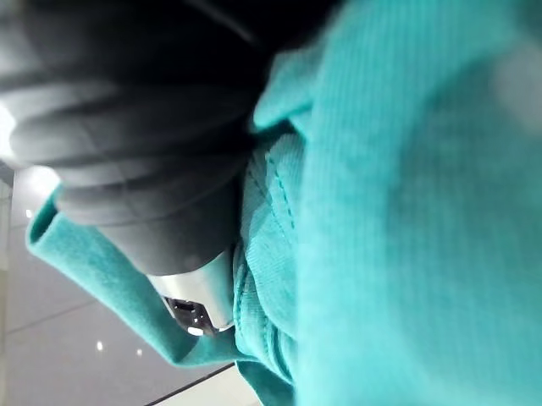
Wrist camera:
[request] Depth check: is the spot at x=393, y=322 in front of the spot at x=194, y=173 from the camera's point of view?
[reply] yes
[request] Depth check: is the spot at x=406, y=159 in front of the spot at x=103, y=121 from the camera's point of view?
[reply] yes
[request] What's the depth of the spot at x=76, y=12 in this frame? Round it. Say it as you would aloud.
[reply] three inches
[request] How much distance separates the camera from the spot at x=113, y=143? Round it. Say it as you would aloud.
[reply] three inches
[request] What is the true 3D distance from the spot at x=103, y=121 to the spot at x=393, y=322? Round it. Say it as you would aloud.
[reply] four inches
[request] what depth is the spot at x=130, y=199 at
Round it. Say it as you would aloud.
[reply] three inches
